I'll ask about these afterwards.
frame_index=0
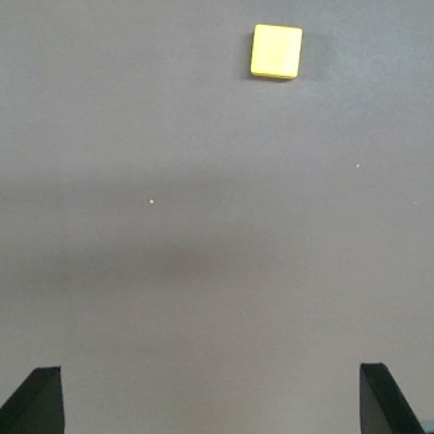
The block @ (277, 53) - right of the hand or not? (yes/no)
Yes.

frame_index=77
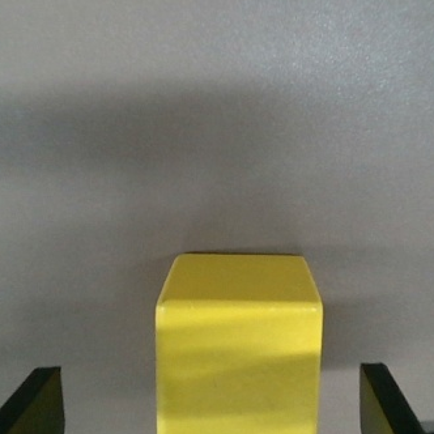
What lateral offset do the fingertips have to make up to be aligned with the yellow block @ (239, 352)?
Right by 9 mm.

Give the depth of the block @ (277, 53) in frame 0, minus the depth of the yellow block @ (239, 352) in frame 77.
378 mm.

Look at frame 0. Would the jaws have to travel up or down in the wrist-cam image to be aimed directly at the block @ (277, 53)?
Up.

